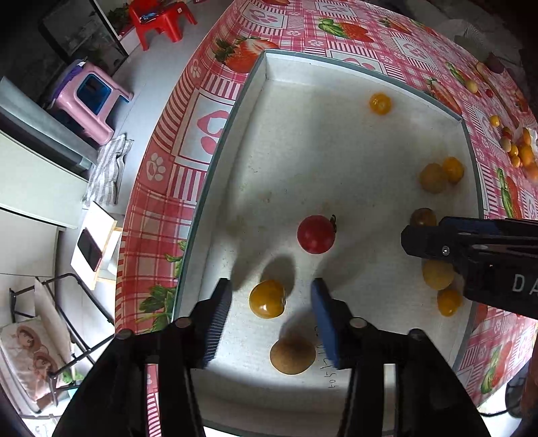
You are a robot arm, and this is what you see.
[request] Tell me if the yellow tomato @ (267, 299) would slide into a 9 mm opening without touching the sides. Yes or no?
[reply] no
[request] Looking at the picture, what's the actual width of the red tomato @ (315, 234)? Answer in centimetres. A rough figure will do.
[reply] That'd be about 2 cm.
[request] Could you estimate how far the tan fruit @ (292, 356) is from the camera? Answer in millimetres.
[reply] I'd say 101 mm.
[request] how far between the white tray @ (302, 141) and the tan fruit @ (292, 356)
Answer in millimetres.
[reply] Close to 147 mm.
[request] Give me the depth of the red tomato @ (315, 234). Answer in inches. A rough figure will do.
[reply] The red tomato @ (315, 234) sits about 5 in away.
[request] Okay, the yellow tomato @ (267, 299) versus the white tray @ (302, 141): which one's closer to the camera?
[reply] The yellow tomato, it seems.
